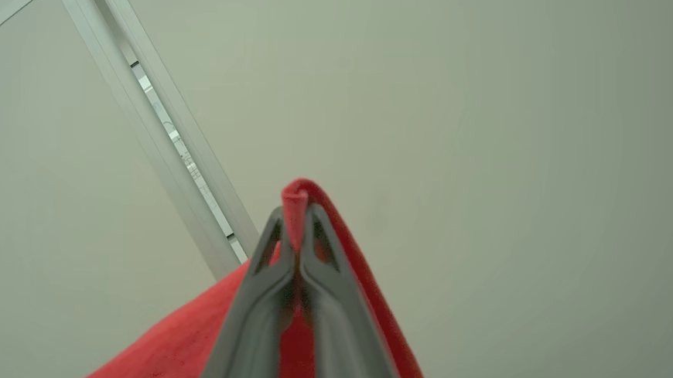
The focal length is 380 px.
camera depth of the spot at column 2, row 37 (m): 0.49
depth reading for the spot at column 482, row 285 (m): 0.51
the spot at column 482, row 285 distance from the spot at column 7, row 1 (m): 0.76
depth reading for the spot at column 7, row 1 (m): 0.47
